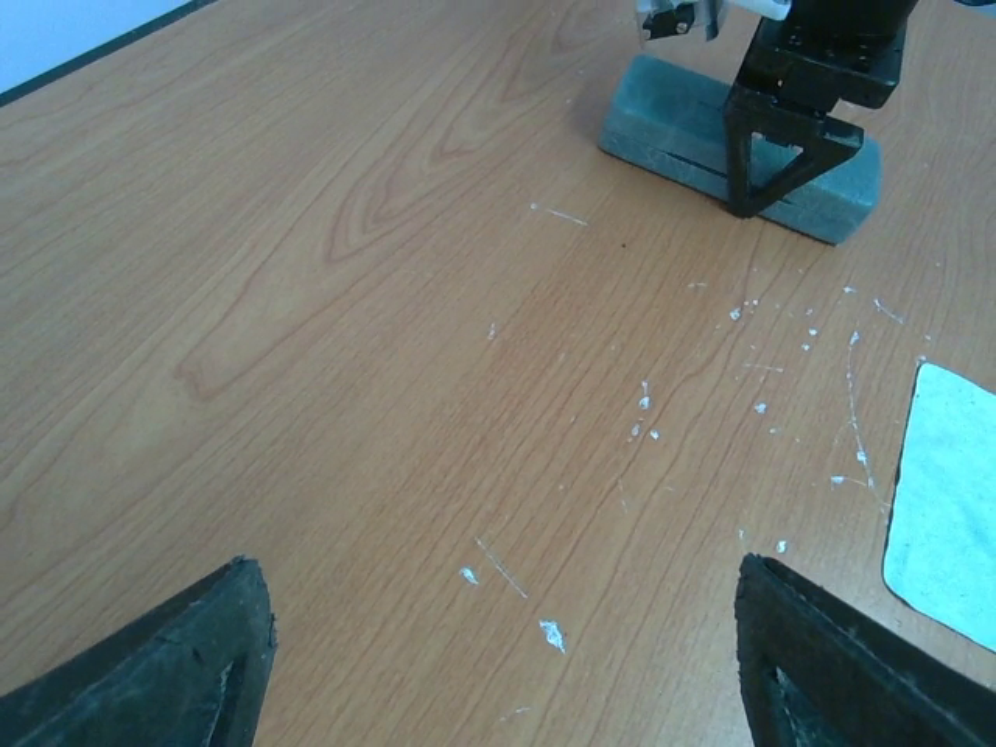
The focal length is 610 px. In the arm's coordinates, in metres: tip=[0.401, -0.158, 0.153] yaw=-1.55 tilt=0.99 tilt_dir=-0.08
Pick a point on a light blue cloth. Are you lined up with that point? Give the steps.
Light blue cloth: at (942, 533)
Spot straight below the gripper: (442, 683)
Error right in the image ≈ 0.225 m
Error up in the image ≈ 0.063 m
Image right, in the arm's axes = (cos(yaw), sin(yaw)) = (cos(-1.55), sin(-1.55)) = (0.021, -1.000)
Image up, in the arm's axes = (-sin(yaw), cos(yaw)) = (1.000, 0.021)
Move = error right · image right + error up · image up = 0.225 · (0.021, -1.000) + 0.063 · (1.000, 0.021) = (0.068, -0.224) m
Target = tip + move = (0.401, -0.158) + (0.068, -0.224) = (0.469, -0.382) m
Distance to move = √(0.068² + (-0.224)²) = 0.234 m
Lined up (within 0.02 m)? 0.234 ≥ 0.02, so no
